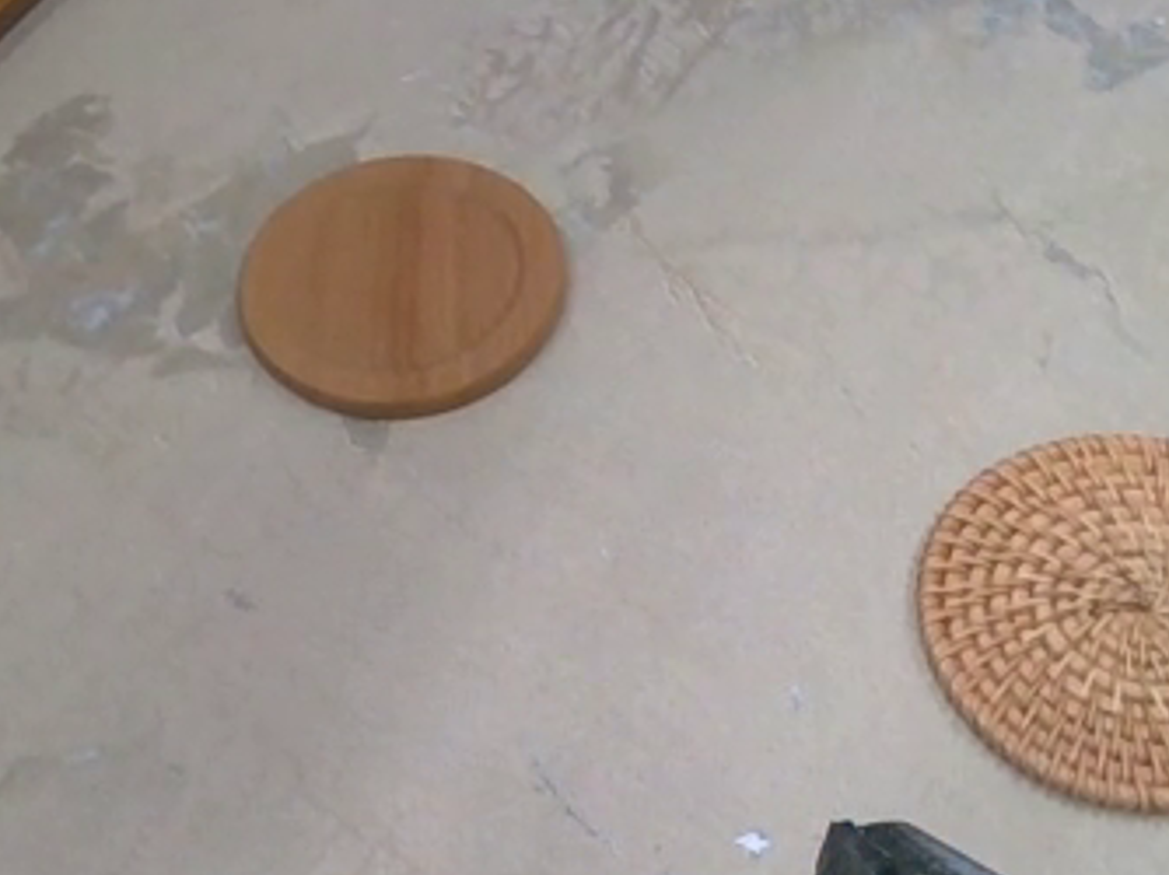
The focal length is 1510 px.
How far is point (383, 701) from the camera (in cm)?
35.4
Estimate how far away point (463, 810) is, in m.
0.339
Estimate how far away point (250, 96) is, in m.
0.461
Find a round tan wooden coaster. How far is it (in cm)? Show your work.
Location: (407, 264)
Edge pixels: (239, 288), (565, 288)
Span in the image = 565 - 239 = 326 px
True span ≈ 9.0 cm
Distance = focal length · true span / span in the image = 1510 · 9.0 / 326 = 41.7 cm
